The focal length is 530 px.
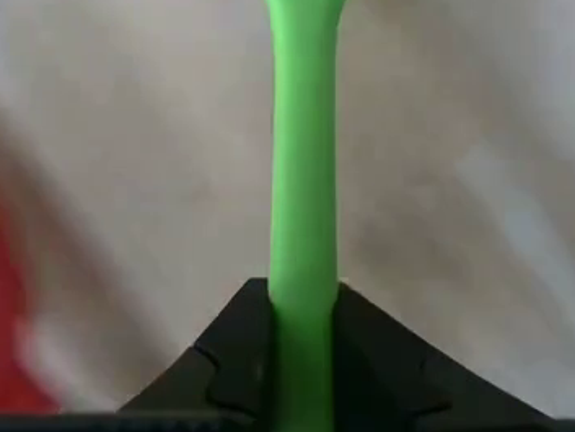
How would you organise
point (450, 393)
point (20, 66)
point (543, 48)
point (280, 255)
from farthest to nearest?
point (20, 66)
point (543, 48)
point (280, 255)
point (450, 393)

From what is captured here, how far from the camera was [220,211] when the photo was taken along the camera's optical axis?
12.6 centimetres

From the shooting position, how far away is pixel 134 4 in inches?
4.90

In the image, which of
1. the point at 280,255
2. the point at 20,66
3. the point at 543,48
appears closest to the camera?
the point at 280,255

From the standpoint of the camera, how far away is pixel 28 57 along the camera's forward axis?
131 mm

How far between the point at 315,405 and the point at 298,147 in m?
0.043

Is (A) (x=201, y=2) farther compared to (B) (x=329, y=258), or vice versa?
(A) (x=201, y=2)

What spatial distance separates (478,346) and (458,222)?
0.028 m

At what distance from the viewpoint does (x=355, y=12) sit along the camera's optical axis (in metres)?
0.116

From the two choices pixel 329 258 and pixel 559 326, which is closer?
pixel 329 258

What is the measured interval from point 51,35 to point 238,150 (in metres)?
0.057

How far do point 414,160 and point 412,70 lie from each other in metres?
0.019

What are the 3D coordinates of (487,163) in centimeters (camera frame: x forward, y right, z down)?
(11.4, 4.2, -1.1)

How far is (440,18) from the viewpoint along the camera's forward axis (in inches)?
4.44

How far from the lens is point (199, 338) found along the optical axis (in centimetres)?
7.9

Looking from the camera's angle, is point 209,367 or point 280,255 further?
point 280,255

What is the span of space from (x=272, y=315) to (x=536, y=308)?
61 millimetres

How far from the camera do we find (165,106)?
0.126 metres

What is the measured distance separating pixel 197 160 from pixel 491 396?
8.4cm

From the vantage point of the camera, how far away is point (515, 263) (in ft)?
0.379

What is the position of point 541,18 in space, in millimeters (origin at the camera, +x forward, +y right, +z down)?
(110, 51, -39)

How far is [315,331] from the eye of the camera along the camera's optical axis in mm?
88

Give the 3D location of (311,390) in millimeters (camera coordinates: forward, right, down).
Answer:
(85, 4, 28)
